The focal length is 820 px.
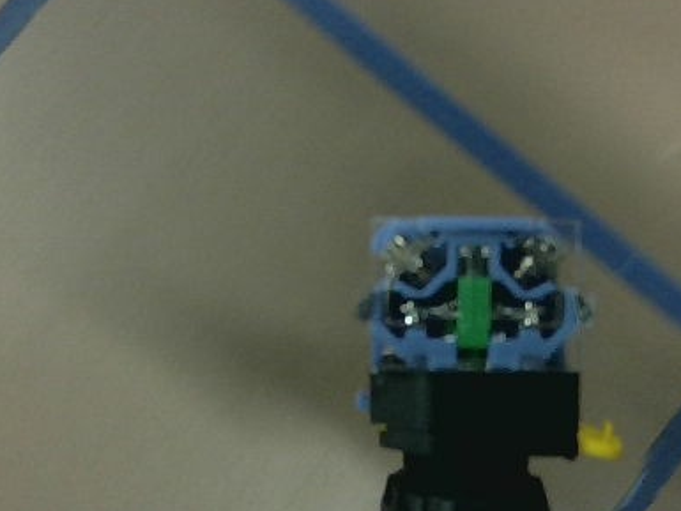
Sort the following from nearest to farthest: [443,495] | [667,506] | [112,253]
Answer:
1. [443,495]
2. [667,506]
3. [112,253]

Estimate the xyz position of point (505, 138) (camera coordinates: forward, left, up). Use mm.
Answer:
(241, -49, 34)

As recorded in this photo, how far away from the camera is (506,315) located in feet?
0.446

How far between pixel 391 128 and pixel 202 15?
0.218 feet

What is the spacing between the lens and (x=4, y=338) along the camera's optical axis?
24.6 cm

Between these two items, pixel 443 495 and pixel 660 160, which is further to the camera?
pixel 660 160

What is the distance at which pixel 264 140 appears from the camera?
0.246m

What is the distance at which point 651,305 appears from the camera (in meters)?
0.232

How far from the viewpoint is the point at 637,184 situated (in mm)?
236

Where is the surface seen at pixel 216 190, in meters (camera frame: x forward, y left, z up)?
(0.246, 0.036, 0.019)

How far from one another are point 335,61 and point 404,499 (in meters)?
0.149

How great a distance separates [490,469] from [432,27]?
0.154m

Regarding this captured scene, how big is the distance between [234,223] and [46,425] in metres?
0.080

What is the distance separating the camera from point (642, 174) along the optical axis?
0.775 feet

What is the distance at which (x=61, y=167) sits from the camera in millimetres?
250

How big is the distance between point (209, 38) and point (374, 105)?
53 millimetres

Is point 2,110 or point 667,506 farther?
point 2,110

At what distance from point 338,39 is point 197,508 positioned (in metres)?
0.143

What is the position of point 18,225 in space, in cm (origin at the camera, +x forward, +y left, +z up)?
(24.9, 9.5, 0.9)

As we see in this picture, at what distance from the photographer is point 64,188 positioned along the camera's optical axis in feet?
0.818

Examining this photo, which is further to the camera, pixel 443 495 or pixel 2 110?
pixel 2 110

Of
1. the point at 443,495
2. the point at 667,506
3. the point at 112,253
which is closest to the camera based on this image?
the point at 443,495

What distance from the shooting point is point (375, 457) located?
0.234 m
